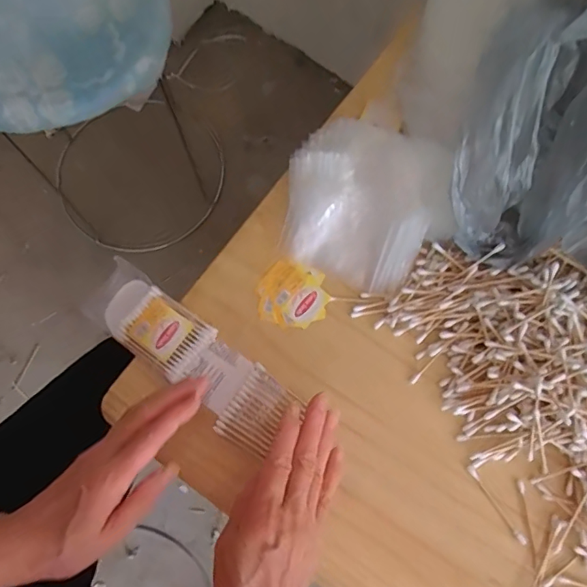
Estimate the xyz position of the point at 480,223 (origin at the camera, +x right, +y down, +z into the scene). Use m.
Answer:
(0.151, -0.056, 0.399)

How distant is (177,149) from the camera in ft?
3.297

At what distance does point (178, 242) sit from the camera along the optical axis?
3.219 ft

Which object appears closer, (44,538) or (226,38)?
(44,538)

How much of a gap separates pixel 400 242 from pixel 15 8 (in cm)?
55.9

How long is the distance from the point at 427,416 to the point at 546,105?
0.265 m

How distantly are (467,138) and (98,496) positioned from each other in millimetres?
355

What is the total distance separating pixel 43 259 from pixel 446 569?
0.861m

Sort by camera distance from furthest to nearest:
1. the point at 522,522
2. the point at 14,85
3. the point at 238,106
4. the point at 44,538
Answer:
the point at 238,106 > the point at 14,85 > the point at 522,522 > the point at 44,538

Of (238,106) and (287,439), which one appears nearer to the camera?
(287,439)

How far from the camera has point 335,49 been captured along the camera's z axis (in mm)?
1140

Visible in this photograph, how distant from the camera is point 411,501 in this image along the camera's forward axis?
0.401 meters

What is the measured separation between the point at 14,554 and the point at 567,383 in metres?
0.420

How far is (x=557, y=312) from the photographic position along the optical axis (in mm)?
416

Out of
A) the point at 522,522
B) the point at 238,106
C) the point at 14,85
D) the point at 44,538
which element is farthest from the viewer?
the point at 238,106

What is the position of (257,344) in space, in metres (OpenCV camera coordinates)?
(-0.032, 0.045, 0.444)

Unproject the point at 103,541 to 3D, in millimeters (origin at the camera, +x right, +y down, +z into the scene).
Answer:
(-127, 166, 331)

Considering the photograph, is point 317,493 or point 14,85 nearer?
point 317,493

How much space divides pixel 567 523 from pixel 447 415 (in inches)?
4.84

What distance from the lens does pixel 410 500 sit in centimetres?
40.1

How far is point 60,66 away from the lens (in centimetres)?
59.9

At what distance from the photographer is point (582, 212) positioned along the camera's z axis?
36.7cm

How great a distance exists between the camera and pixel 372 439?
41.3cm
